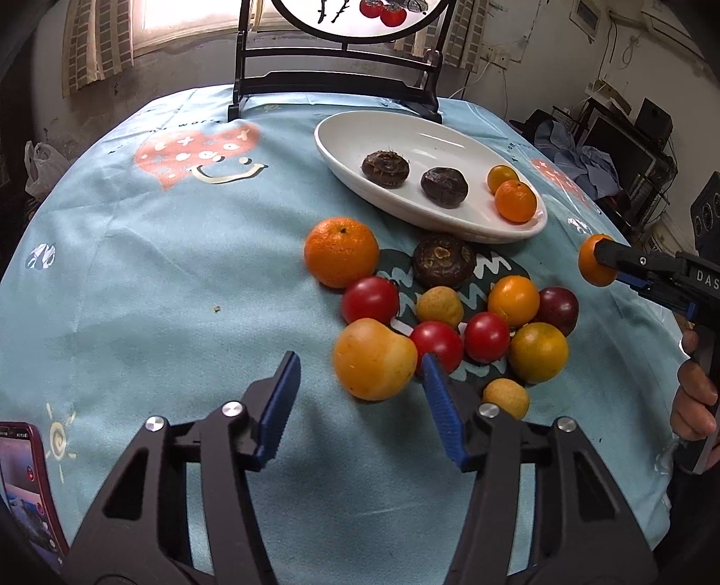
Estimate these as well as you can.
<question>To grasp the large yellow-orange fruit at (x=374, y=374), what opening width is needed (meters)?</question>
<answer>0.037 m</answer>
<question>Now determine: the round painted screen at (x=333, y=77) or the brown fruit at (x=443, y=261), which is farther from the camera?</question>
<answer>The round painted screen is the farther one.</answer>
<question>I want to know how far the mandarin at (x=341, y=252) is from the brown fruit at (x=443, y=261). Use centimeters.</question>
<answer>I'd say 6.9 cm.</answer>
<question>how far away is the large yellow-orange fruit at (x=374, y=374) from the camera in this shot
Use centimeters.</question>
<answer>I'd estimate 11.0 cm.</answer>
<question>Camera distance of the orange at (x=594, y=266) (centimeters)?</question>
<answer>Roughly 14.3 cm from the viewpoint.</answer>
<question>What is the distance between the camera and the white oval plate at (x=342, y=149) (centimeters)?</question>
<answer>I'd estimate 26.3 cm.</answer>
